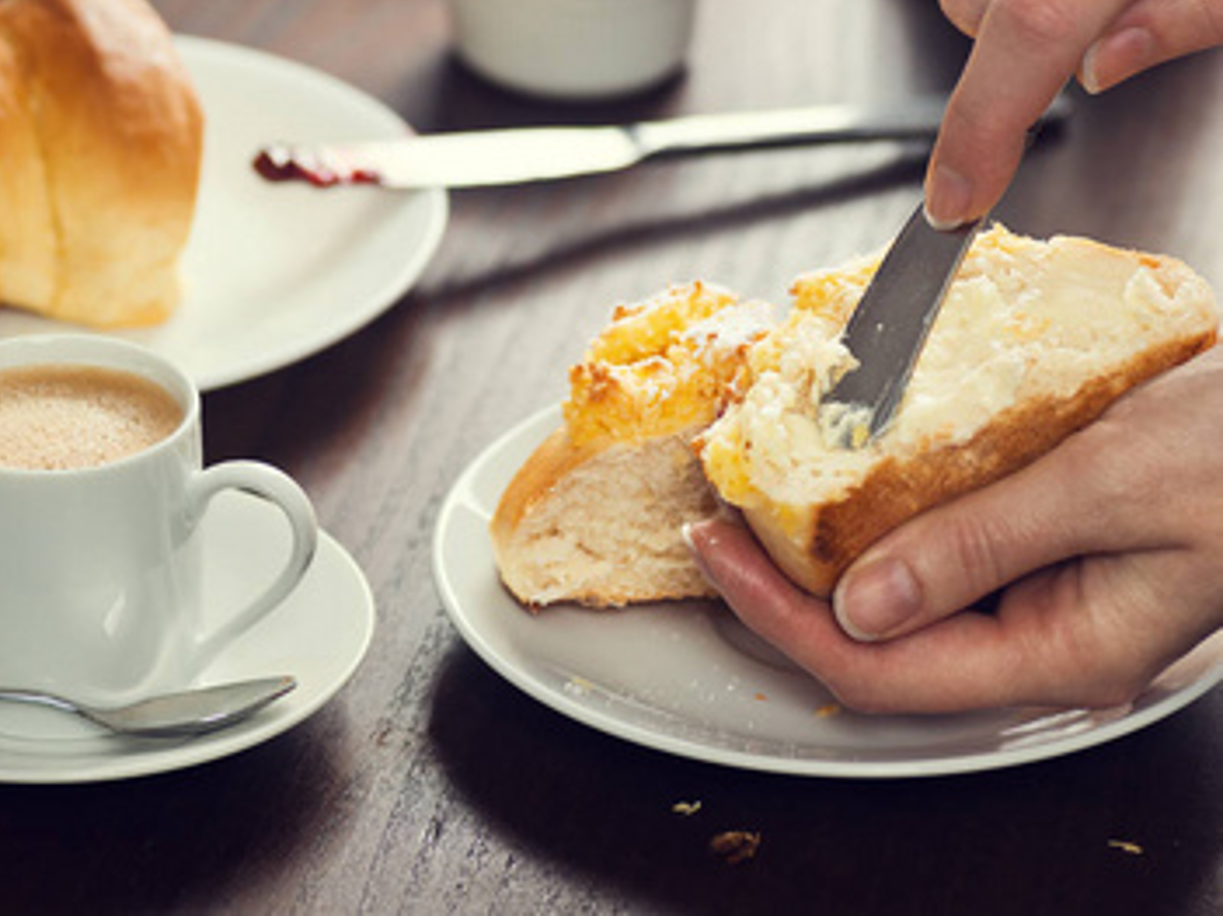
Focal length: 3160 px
| the halved bread roll located at column 628, row 458 depth value | 644 millimetres |
| range to the metal spoon located at column 120, row 719 | 603 millimetres |
| the knife located at column 590, row 148 camera depth | 855 millimetres |
| farthest of the spot at column 40, row 687 and the spot at column 1127, row 148 | the spot at column 1127, row 148 |
| the spot at column 1113, row 168 z-depth | 869 millimetres |
